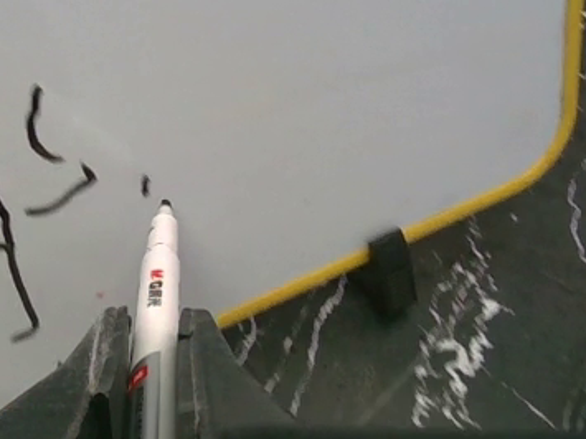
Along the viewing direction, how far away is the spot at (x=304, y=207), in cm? Roughly 24.2 cm.
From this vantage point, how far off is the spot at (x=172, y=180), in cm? Roughly 21.2 cm.
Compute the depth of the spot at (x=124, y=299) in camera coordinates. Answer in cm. Roughly 22.8 cm.
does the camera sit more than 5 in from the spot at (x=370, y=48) Yes.
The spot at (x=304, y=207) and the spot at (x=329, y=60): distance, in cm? Roughly 5.1 cm.
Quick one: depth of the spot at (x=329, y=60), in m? Roughly 0.215 m.
